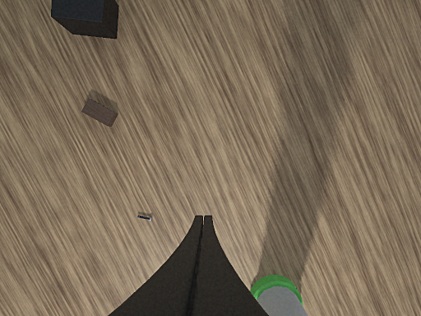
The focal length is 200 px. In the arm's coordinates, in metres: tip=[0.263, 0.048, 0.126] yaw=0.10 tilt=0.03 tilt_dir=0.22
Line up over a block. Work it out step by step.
Block: pixel (99, 113)
Spot straight below the gripper: (204, 178)
Error right in the image ≈ -0.165 m
Error up in the image ≈ 0.109 m
Image right, in the arm's axes = (cos(yaw), sin(yaw)) = (cos(0.10), sin(0.10)) = (0.995, 0.100)
Image up, in the arm's axes = (-sin(yaw), cos(yaw)) = (-0.100, 0.995)
Move = error right × image right + error up × image up = -0.165 × (0.995, 0.100) + 0.109 × (-0.100, 0.995) = (-0.175, 0.092) m
Target = tip + move = (0.263, 0.048) + (-0.175, 0.092) = (0.088, 0.140) m
Distance to move = √((-0.175)² + 0.092²) = 0.198 m
Lined up before the move (within 0.02 m)? 0.198 ≥ 0.02, so no
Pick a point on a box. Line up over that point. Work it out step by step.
Box: pixel (87, 16)
Spot straight below the gripper: (204, 178)
Error right in the image ≈ -0.158 m
Error up in the image ≈ 0.235 m
Image right, in the arm's axes = (cos(yaw), sin(yaw)) = (cos(0.10), sin(0.10)) = (0.995, 0.100)
Image up, in the arm's axes = (-sin(yaw), cos(yaw)) = (-0.100, 0.995)
Move = error right × image right + error up × image up = -0.158 × (0.995, 0.100) + 0.235 × (-0.100, 0.995) = (-0.181, 0.218) m
Target = tip + move = (0.263, 0.048) + (-0.181, 0.218) = (0.082, 0.266) m
Distance to move = √((-0.181)² + 0.218²) = 0.283 m
Lined up before the move (within 0.02 m)? 0.283 ≥ 0.02, so no
